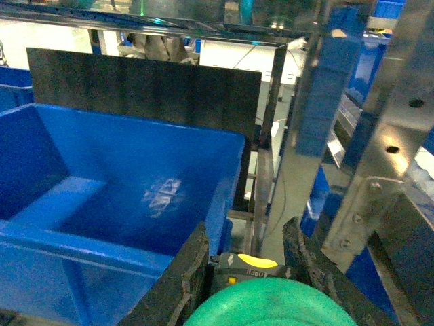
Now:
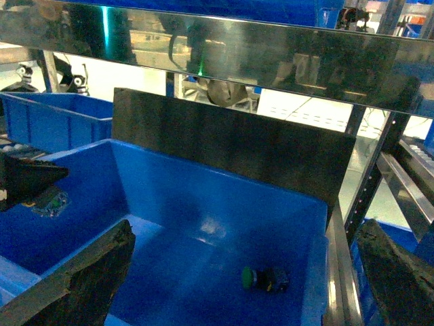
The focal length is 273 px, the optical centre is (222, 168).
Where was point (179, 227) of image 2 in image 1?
[120, 180]
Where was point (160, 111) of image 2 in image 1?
[80, 69]
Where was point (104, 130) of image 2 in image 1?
[30, 98]
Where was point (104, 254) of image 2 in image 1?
on the gripper
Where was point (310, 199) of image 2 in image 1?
[230, 134]
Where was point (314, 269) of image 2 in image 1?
[224, 181]
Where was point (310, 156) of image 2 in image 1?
[226, 96]
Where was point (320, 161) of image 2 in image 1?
[235, 100]
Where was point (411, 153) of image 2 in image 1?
hidden
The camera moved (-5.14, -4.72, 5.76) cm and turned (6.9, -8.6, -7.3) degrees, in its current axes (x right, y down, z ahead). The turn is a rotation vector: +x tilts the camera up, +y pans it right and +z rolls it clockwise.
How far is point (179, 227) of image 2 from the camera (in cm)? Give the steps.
Match in image 1: (120, 180)
Lens distortion: small
Without the rotation = (120, 180) rotated by (-6.9, 8.6, 7.3) degrees = (161, 202)
Shift in y = 202 - 227 = -25 px
Pixels from centre = 202 - 168 = 34 px
Depth = (focal length * move down - pixels from centre * move ahead) / shift = (273 * (-4.72) - 34 * 5.76) / (-25) = (-1288.56 - 195.84) / (-25) = -1484.4 / (-25) = 59.4 cm
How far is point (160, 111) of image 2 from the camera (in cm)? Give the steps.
Match in image 1: (80, 69)
Lens distortion: small
Without the rotation = (80, 69) rotated by (-6.9, 8.6, 7.3) degrees = (143, 96)
Shift in x = 143 - 160 = -17 px
Pixels from centre = 143 - 222 = -79 px
Depth = (focal length * move right - pixels from centre * move ahead) / shift = (273 * (-5.14) - (-79) * 5.76) / (-17) = (-1403.22 - (-455.04)) / (-17) = -948.18 / (-17) = 55.8 cm
